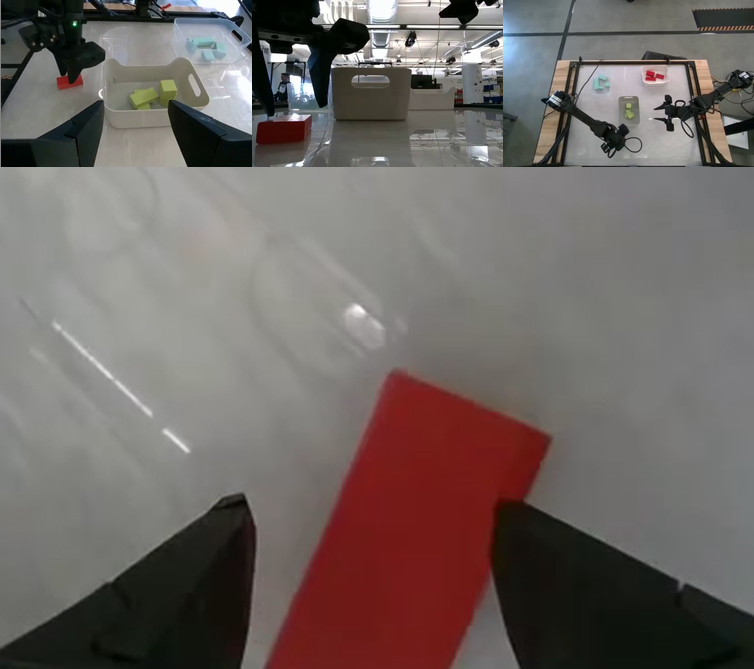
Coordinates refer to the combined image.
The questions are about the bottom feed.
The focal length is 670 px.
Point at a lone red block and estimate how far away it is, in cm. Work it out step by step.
Pixel: (406, 544)
Endpoints: (328, 525), (482, 592)
Apparent span = √((482 - 328)² + (592 - 525)²) = 168 px
Physical span ≈ 2.9 cm
Depth = focal length × physical span / apparent span = 670 × 2.9 / 168 = 11.6 cm
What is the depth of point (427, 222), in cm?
12.9
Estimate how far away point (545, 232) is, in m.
0.13
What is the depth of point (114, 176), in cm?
13.8
